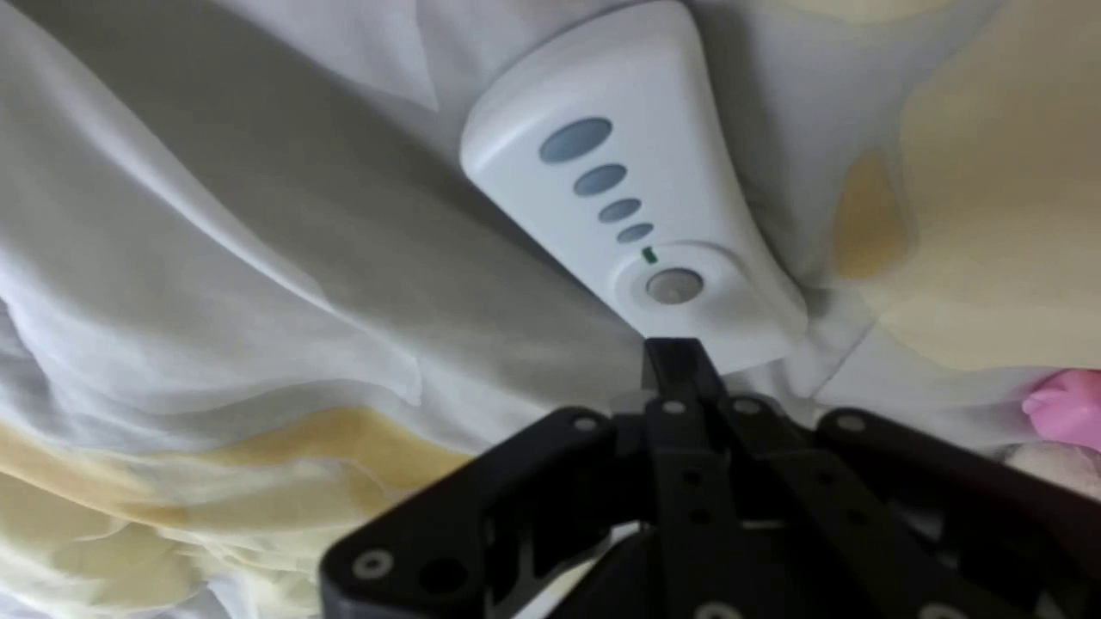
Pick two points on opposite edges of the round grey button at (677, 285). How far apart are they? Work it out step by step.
Real size ≈ 1.5 cm
Edges: (646, 292), (702, 280)
Apparent size = √((702 - 646)² + (292 - 280)²) = 57 px
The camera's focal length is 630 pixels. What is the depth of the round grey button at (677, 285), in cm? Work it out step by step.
Distance = focal length × real size / apparent size = 630 × 1.5 / 57 = 16.6 cm
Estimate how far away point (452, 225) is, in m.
0.179
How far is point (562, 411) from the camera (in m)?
0.122
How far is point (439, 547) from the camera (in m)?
0.088
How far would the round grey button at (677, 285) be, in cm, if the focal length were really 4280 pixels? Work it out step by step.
Distance = focal length × real size / apparent size = 4280 × 1.5 / 57 = 112.6 cm
